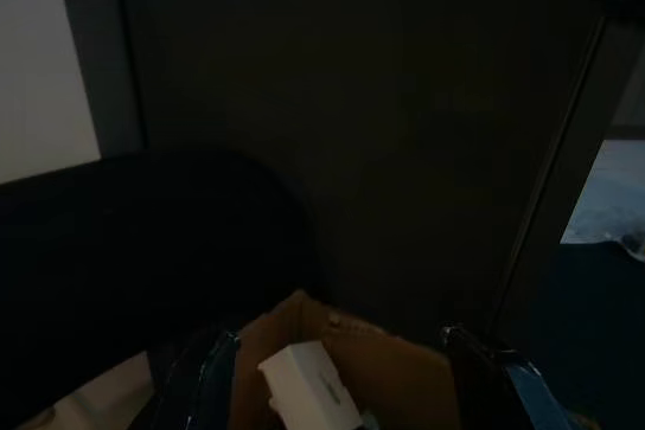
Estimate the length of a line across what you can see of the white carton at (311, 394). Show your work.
Real span ≈ 7.7 cm
Endpoints: (277, 413), (339, 379)
Apparent span = √((339 − 277)² + (413 − 379)²) = 71 px
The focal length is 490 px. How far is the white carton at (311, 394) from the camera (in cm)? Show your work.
Depth = focal length × real span / apparent span = 490 × 7.7 / 71 = 53.1 cm
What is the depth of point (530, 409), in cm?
7.5
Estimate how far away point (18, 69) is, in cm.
41.2
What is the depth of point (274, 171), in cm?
60.0
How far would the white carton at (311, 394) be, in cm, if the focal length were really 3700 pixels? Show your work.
Depth = focal length × real span / apparent span = 3700 × 7.7 / 71 = 401.3 cm
